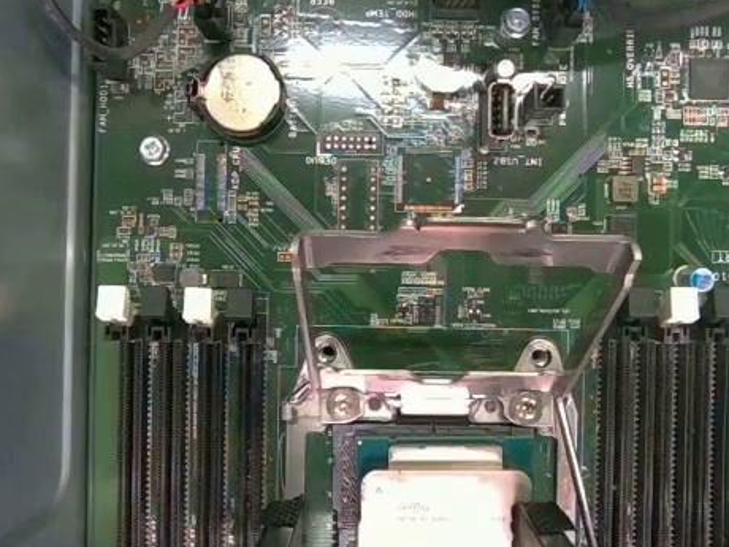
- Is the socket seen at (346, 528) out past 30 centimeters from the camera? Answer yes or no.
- no
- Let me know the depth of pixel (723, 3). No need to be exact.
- About 16 centimeters.
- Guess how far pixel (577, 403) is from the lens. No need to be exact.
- Maybe 16 centimeters.
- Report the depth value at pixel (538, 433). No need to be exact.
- Roughly 16 centimeters.
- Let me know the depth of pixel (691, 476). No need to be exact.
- Somewhere near 16 centimeters.
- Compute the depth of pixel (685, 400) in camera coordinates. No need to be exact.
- It's about 16 centimeters away.
